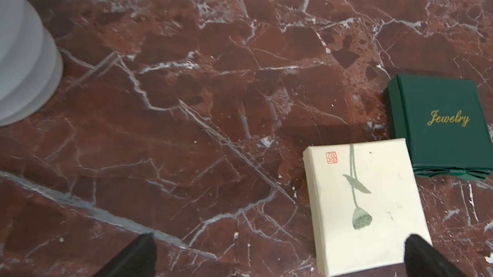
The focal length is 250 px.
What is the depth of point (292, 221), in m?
0.218
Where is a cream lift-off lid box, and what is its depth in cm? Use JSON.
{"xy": [365, 200], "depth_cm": 19.6}
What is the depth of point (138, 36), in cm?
25.7
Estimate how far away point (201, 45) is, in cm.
26.3
